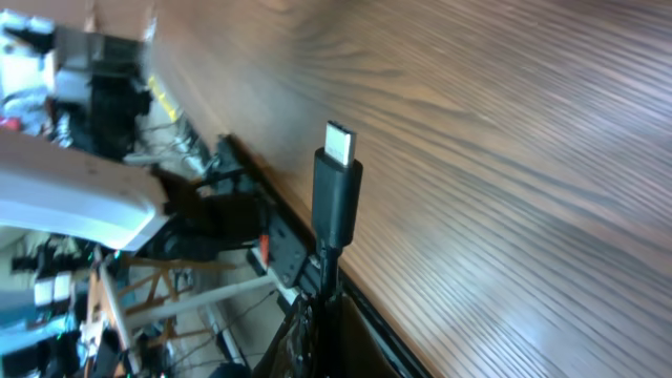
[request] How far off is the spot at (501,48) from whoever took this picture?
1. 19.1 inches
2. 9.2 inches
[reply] 2
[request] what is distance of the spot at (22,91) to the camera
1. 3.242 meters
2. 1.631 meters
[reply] 1
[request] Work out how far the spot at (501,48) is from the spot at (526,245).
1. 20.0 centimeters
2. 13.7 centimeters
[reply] 2
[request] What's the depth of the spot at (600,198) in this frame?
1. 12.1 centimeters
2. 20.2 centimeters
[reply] 2
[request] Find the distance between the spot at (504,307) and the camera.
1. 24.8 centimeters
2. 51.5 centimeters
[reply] 1
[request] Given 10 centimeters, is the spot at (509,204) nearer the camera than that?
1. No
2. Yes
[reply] 1
